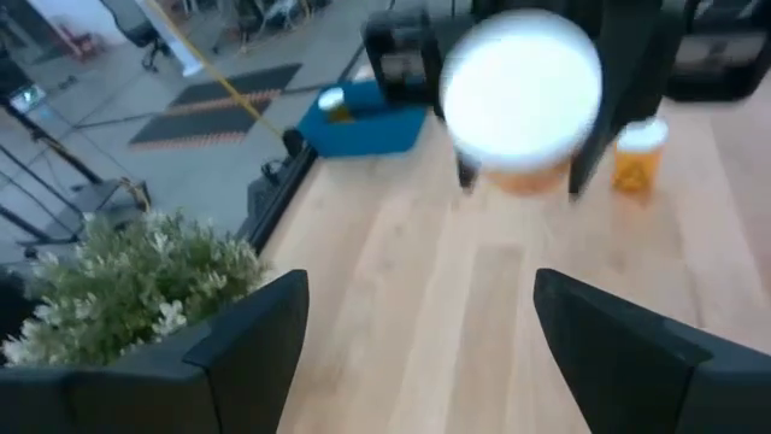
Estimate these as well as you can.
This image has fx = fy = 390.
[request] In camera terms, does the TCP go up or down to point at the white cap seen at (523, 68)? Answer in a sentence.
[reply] Shift up.
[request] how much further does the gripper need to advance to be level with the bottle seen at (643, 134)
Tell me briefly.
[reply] Estimated 283 mm.
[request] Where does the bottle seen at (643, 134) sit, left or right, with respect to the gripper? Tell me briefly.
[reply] The bottle seen at (643, 134)? right.
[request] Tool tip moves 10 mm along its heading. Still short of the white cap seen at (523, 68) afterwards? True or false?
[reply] true
